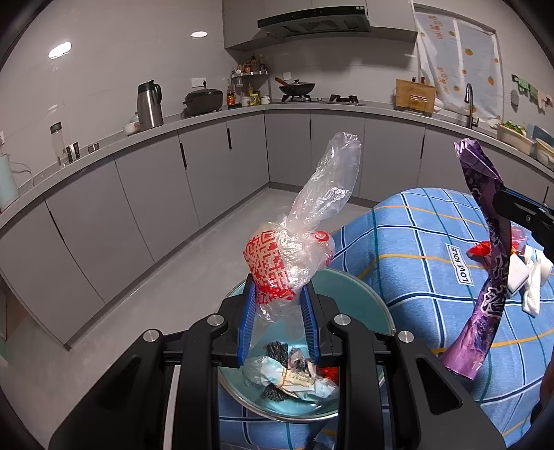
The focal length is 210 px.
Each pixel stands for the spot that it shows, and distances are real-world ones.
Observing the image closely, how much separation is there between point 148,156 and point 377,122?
140.4cm

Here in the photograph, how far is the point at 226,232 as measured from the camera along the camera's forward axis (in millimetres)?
1450

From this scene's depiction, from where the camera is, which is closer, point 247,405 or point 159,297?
point 247,405

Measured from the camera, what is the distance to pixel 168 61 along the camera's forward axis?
46.17 inches

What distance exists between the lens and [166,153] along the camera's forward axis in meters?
0.975

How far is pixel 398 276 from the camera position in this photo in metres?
0.255

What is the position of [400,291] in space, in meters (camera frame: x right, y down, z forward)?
(0.160, 0.083, 0.236)

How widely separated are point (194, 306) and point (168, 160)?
77.0 centimetres

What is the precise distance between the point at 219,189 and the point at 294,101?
39.51 inches

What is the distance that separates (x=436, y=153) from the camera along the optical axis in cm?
107.9

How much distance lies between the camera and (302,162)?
1.678 metres

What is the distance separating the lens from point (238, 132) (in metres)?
1.414

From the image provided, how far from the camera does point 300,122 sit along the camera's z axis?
58.80 inches

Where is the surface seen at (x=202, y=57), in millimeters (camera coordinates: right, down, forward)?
(-690, -1570, 1420)

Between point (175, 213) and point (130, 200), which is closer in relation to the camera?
point (130, 200)

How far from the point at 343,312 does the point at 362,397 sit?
0.298m

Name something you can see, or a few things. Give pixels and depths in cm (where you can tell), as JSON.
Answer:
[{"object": "teal bowl", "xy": [350, 287], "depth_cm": 28.5}, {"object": "crumpled clear bag", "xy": [294, 256]}]
